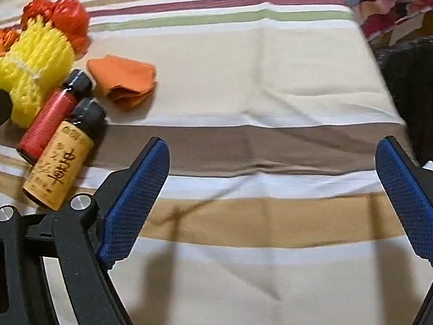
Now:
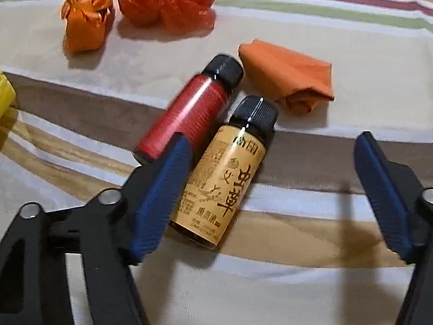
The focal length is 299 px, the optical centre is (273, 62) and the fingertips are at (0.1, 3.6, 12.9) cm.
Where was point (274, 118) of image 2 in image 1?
[100, 114]
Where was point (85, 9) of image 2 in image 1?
out of view
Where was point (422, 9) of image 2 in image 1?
[272, 0]
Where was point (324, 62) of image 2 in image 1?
[149, 64]
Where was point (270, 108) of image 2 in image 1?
[96, 106]
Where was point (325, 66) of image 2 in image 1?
[148, 68]
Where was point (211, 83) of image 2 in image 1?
[65, 93]
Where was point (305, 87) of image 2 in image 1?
[115, 86]
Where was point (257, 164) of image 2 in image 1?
[87, 149]
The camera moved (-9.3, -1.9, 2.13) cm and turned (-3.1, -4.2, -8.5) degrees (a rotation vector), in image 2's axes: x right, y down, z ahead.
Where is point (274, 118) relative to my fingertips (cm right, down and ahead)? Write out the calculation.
Match in image 1: (100, 114)
Lens distortion: too large to triangulate
Depth by eye ~ 13.6 cm
Right of the camera = (x - centre x) * depth / focal length = (274 - 273) * 13.6 / 299 = 0.0 cm
Down from the camera = (y - centre y) * depth / focal length = (118 - 62) * 13.6 / 299 = 2.5 cm
From the fingertips = (right, down, depth) - fingertips = (0.0, 2.5, 13.6) - (0.1, 3.6, 12.9) = (-0.1, -1.1, 0.7) cm
Between the fingers? maybe
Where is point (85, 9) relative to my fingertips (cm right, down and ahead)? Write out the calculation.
Match in image 1: out of view, so can't triangulate
Depth by eye ~ 16.7 cm
Right of the camera ~ -12.4 cm
Down from the camera ~ -3.5 cm
From the fingertips = (right, down, depth) - fingertips = (-12.4, -3.5, 16.7) - (0.1, 3.6, 12.9) = (-12.5, -7.1, 3.8) cm
Between the fingers? no
